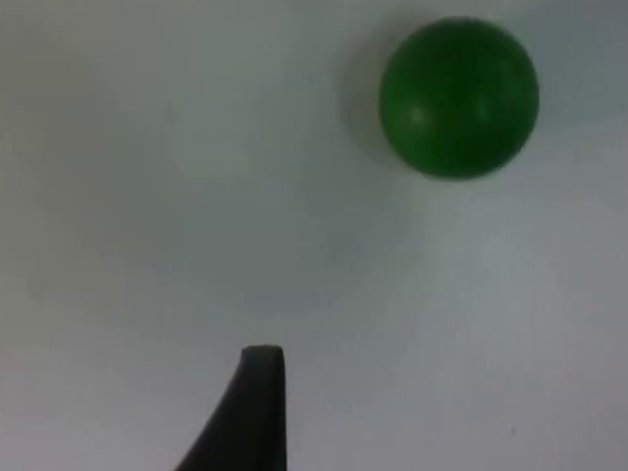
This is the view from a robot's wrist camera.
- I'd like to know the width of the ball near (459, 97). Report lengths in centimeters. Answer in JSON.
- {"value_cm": 4.2}
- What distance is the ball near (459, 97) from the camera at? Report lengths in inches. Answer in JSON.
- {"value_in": 7.7}
